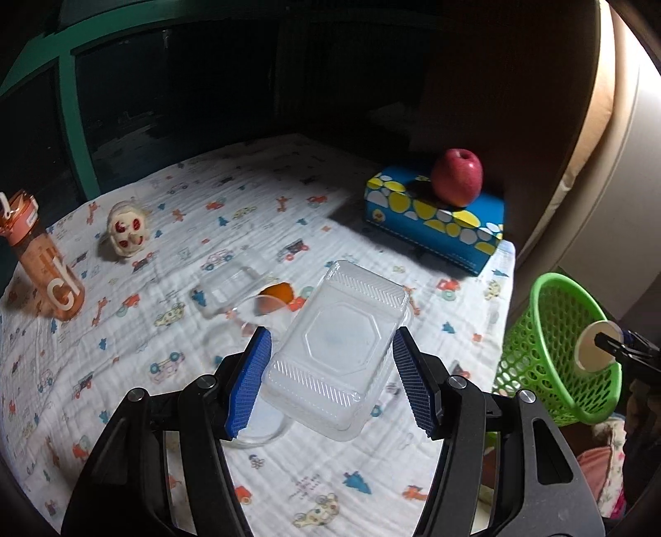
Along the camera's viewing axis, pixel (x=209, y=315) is 287 mm out.
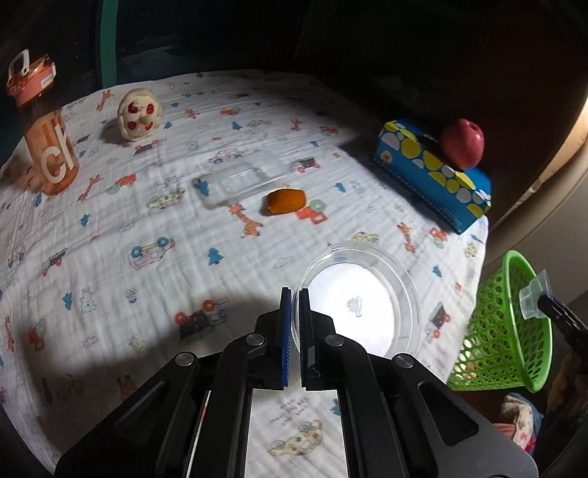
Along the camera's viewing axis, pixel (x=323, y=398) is 156 mm out.
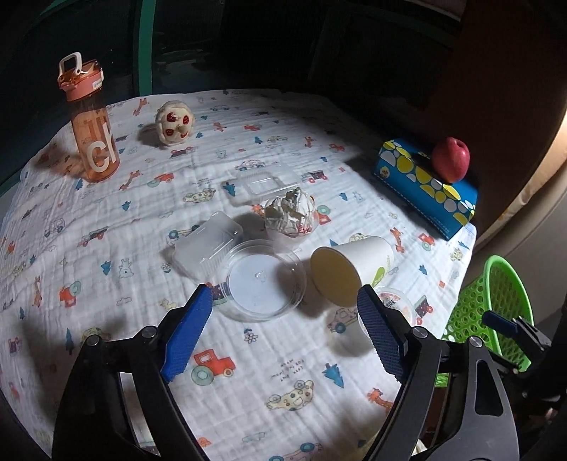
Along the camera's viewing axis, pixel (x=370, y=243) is 235 mm out.
